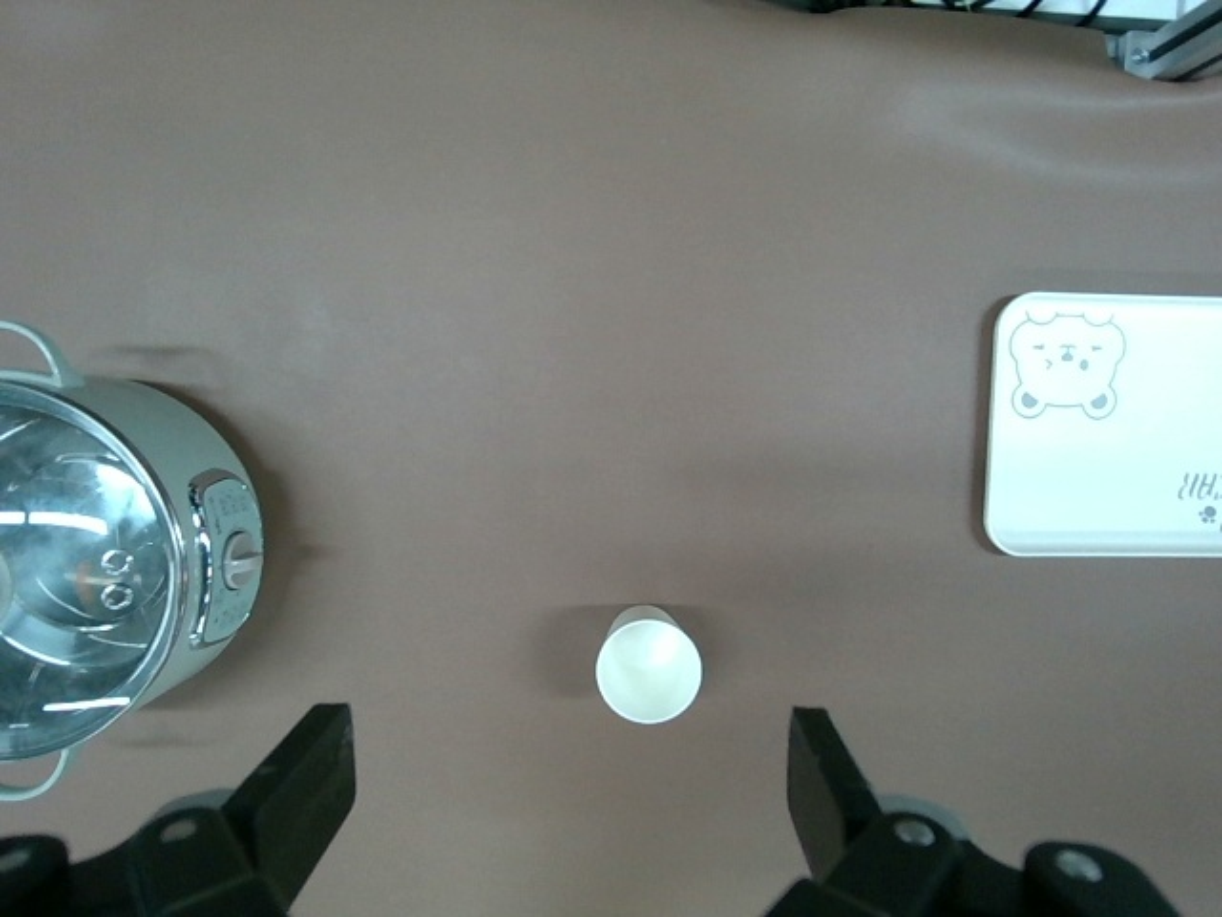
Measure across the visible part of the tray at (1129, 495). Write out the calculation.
Real span ≈ 22.2 cm
Edge pixels: (1101, 295), (1101, 556)
Span in pixels = 556 − 295 = 261 px
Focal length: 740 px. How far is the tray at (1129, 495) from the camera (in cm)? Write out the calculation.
Depth = focal length × real span ÷ span in pixels = 740 × 22.2 ÷ 261 = 62.9 cm
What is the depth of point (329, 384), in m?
0.59
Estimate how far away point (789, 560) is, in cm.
62.2
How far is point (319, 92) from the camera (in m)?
0.57
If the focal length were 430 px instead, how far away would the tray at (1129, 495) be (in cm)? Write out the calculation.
Depth = focal length × real span ÷ span in pixels = 430 × 22.2 ÷ 261 = 36.6 cm
